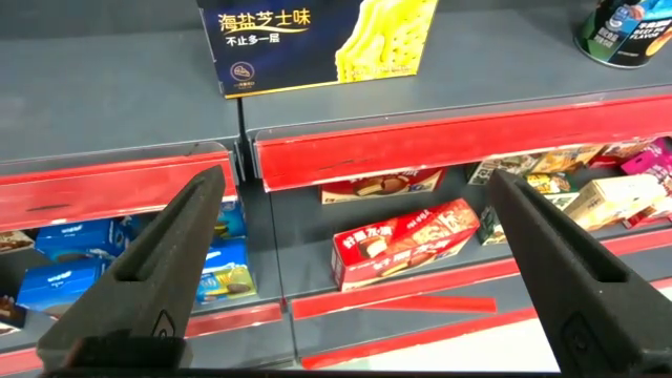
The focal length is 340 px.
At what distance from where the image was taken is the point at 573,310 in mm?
77

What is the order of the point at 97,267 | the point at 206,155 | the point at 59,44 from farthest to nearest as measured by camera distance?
the point at 97,267 → the point at 59,44 → the point at 206,155

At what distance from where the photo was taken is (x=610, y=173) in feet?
2.234

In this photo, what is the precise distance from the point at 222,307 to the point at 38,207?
1.192ft

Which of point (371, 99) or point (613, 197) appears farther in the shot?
point (613, 197)

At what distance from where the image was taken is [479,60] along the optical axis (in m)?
0.288

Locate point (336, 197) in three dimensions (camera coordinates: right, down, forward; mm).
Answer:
(7, 19, 647)

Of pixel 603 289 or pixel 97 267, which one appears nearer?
pixel 603 289

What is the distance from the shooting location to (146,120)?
0.892ft

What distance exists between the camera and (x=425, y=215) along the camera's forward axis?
0.528m

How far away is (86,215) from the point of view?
23.1cm

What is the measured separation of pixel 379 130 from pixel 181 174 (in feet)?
0.460

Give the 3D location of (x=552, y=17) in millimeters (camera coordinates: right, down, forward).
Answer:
(215, -166, 329)

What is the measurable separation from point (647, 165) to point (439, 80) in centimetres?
62.8

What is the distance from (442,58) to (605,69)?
0.139m

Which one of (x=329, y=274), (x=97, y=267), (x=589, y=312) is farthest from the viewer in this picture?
(x=329, y=274)

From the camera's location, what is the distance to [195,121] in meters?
0.260

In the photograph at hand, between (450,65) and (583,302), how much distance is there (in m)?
0.248

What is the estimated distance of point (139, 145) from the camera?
0.254m

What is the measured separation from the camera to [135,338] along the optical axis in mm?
61

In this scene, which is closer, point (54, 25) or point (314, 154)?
point (314, 154)

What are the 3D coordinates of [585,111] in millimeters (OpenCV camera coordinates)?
(202, -61, 270)

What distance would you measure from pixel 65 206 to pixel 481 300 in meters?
0.948
